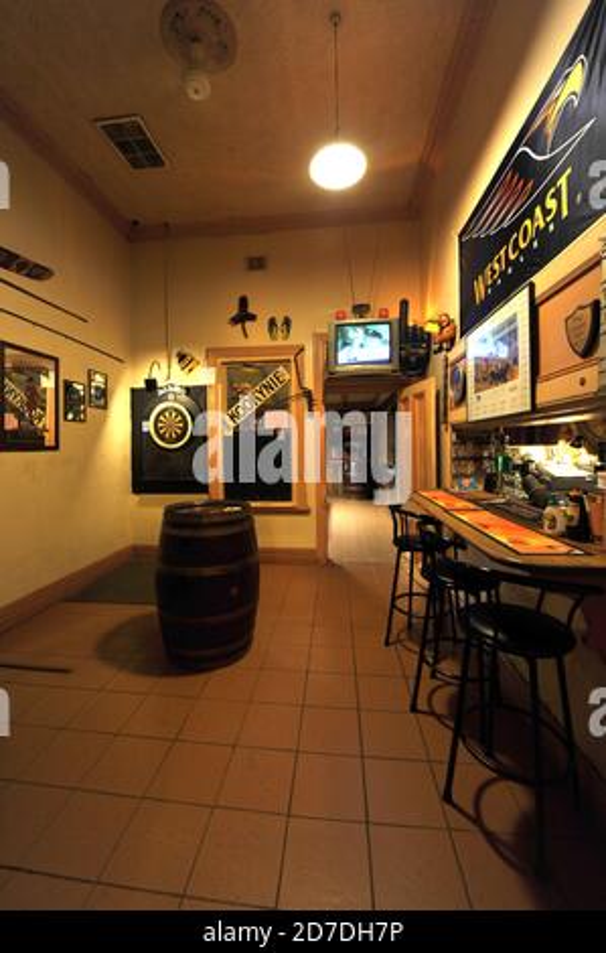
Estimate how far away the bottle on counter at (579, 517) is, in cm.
152.0
